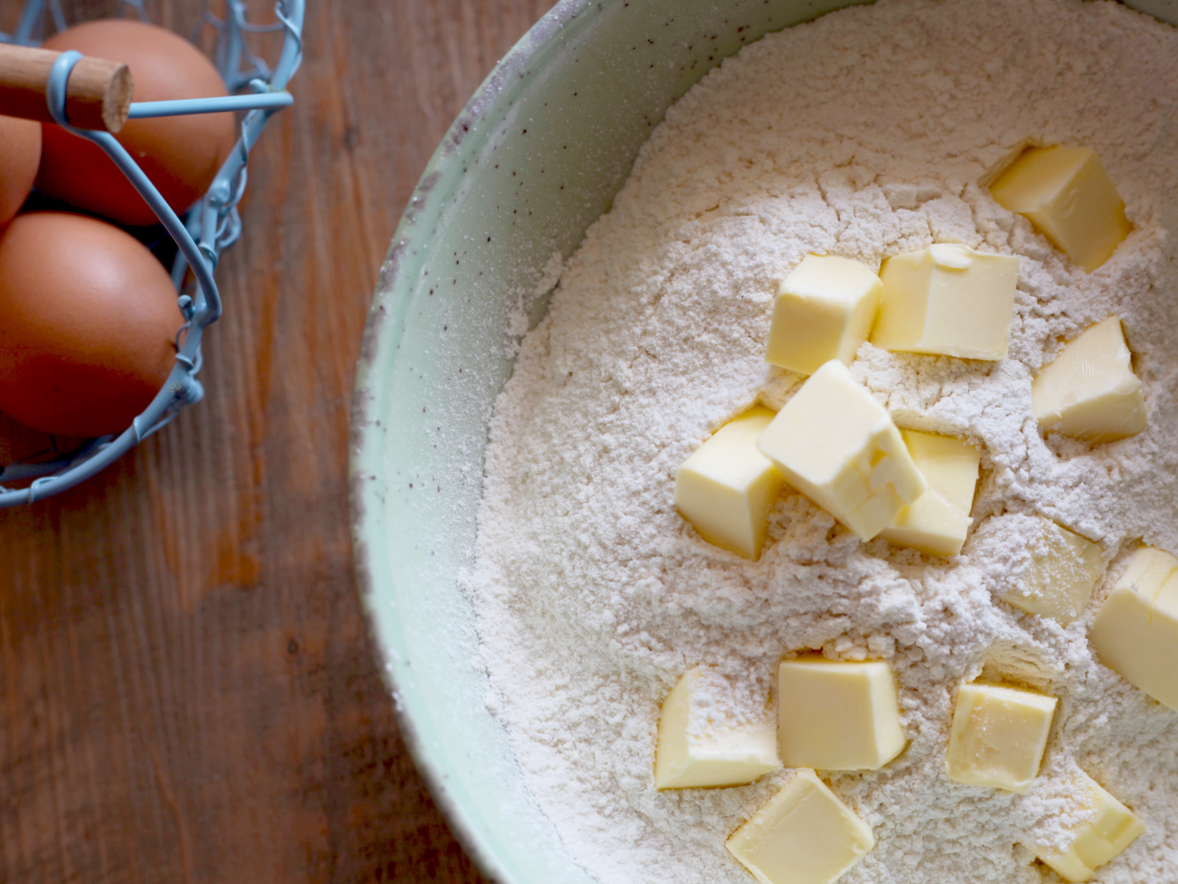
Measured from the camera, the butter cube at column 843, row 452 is 8 in away.
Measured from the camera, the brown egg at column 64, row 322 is 9 in away.
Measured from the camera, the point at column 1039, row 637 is 9 in away.
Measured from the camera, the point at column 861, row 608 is 9 in away.
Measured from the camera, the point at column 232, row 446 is 11 in away.
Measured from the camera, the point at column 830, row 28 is 10 in away.
